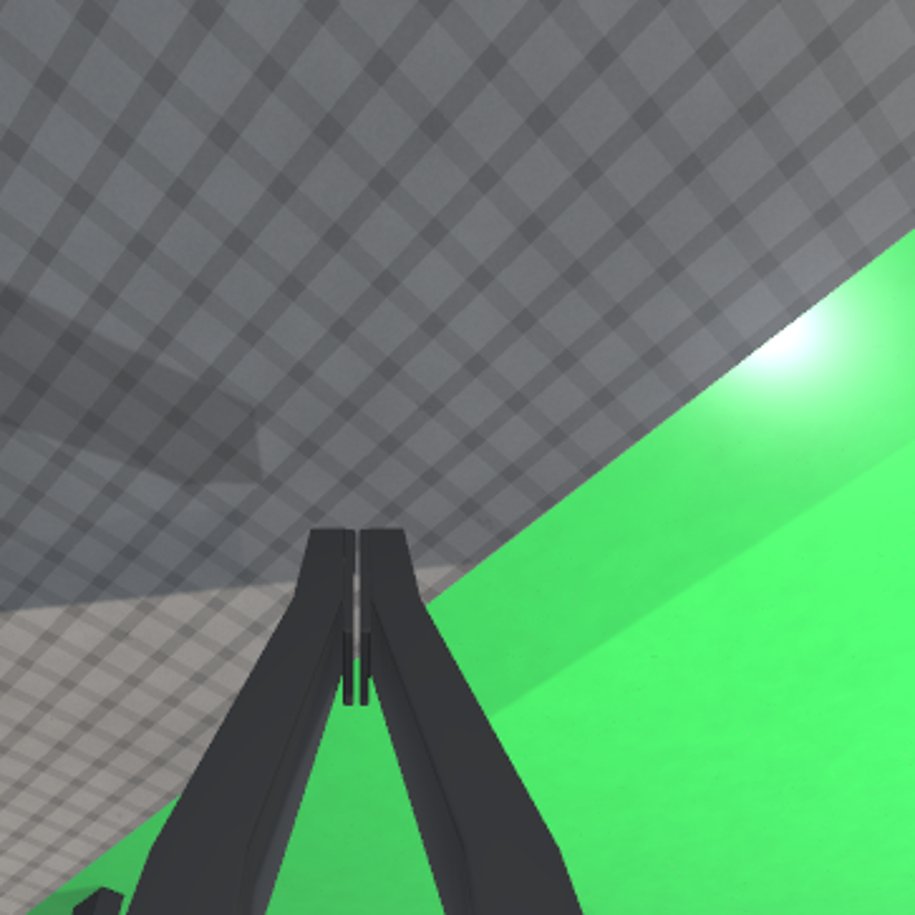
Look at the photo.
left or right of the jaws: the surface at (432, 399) Right
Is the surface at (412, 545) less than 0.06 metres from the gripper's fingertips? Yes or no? Yes
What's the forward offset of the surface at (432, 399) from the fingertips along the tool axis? 0.023 metres
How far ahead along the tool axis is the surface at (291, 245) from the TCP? 0.024 metres
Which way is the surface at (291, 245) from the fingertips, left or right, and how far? Left by 0.013 metres
